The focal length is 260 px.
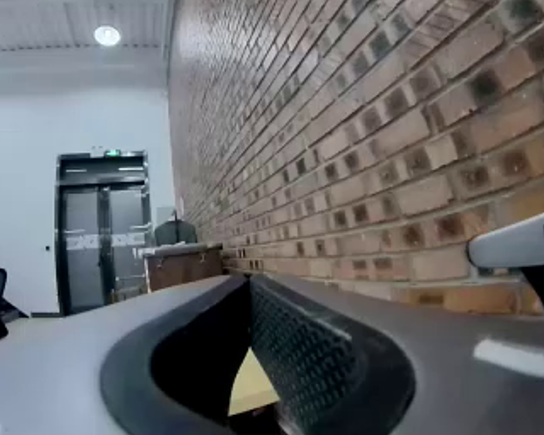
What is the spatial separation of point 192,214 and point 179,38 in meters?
2.569

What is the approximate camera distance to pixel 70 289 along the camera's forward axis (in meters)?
4.028

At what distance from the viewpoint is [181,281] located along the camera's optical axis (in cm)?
130.3

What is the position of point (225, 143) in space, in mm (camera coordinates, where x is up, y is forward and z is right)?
(424, 1418, -269)

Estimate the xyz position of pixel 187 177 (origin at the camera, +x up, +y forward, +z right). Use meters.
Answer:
(0.454, 2.916, -0.998)

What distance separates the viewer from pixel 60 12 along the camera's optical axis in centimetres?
295.7

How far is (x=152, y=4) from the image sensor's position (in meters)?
3.600

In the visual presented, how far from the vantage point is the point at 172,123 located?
4261 mm

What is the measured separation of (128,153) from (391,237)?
5337 mm

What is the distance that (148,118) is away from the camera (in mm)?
4851

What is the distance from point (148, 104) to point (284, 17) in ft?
17.516

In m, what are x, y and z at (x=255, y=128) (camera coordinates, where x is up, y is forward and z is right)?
(0.368, 1.013, -0.064)

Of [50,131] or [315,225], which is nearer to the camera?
[315,225]

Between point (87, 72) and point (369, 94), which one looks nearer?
point (369, 94)

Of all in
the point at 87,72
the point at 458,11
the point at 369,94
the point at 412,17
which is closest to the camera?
the point at 458,11

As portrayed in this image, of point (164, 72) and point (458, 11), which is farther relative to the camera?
point (164, 72)

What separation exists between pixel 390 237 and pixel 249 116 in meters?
0.800

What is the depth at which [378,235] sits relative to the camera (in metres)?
0.545

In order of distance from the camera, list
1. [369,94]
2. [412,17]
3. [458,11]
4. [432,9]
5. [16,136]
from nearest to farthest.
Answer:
[458,11] < [432,9] < [412,17] < [369,94] < [16,136]

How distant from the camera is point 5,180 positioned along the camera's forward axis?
3.452 metres

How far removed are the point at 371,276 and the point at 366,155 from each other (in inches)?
10.62

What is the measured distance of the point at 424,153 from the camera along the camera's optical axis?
0.410 metres

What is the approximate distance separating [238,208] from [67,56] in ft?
20.457
